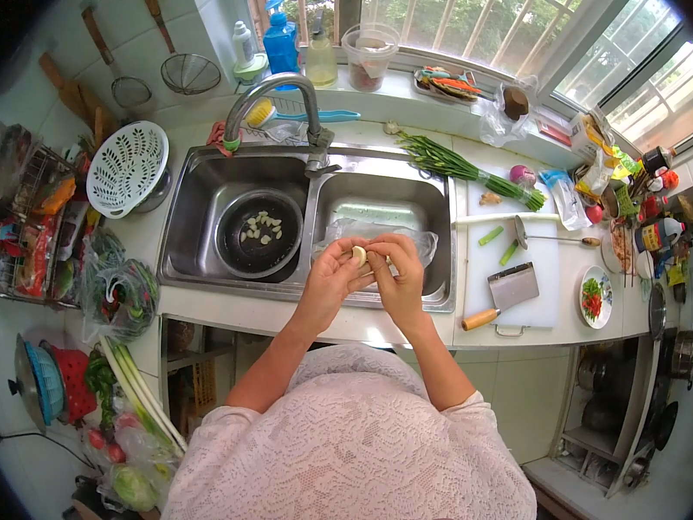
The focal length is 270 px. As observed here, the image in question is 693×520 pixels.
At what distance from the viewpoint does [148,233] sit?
618 mm

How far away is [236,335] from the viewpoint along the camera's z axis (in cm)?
121.3

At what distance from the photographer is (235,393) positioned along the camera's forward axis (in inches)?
12.96

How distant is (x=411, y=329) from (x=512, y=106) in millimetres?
654

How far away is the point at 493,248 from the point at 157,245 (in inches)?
35.22

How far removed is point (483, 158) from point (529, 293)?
0.41 metres

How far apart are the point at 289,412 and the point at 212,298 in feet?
1.39

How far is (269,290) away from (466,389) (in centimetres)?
45.9

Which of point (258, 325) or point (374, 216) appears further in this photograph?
point (374, 216)

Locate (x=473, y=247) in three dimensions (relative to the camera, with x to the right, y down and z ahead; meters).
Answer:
(0.311, -0.033, 0.606)

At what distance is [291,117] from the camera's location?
0.55 m

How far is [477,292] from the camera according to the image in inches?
22.70

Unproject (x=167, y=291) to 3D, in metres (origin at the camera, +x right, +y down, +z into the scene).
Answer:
(-0.469, 0.075, 0.579)

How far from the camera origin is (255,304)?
0.59 meters

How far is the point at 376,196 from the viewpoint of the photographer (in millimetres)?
794

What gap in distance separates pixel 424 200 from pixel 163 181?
2.521 feet

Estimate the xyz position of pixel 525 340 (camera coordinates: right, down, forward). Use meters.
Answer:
(0.469, 0.207, 0.563)

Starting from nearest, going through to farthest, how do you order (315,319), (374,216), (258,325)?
1. (315,319)
2. (258,325)
3. (374,216)

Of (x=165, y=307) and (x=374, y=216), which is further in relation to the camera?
(x=374, y=216)

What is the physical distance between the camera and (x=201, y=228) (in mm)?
778

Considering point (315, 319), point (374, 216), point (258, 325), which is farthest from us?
point (374, 216)

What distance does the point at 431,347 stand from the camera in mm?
348
